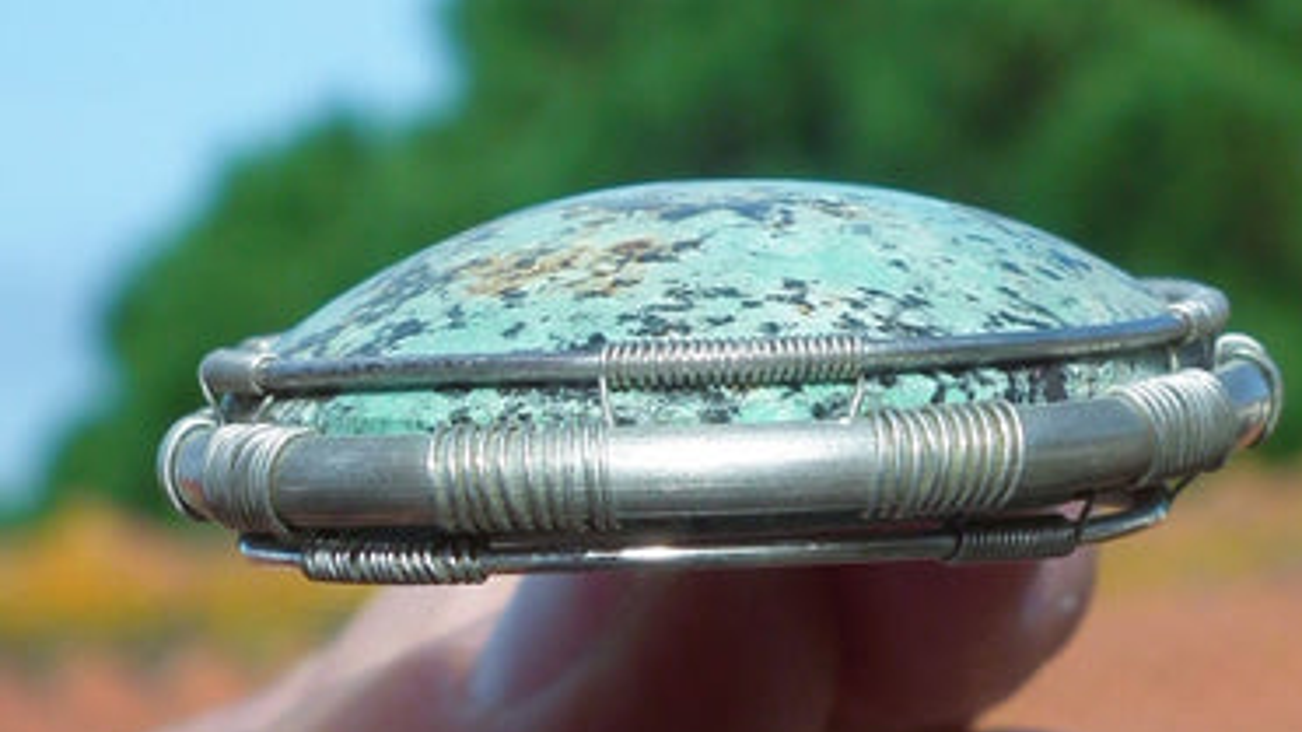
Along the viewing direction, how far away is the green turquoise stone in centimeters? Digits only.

14.6

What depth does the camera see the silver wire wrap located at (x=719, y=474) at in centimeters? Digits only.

14.0

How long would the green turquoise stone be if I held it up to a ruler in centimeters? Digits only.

3.4

